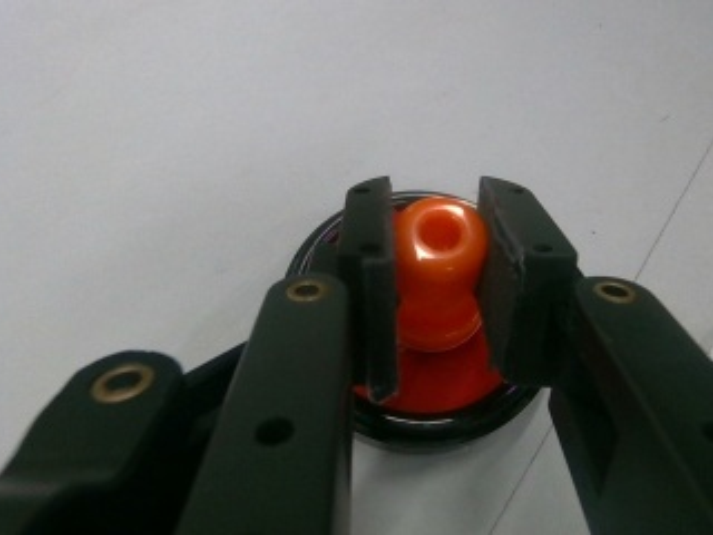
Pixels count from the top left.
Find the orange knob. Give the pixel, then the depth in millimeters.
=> x=437, y=261, 93 millimeters
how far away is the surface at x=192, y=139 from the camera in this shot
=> Close to 165 millimeters.
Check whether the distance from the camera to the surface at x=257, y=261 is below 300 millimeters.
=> yes
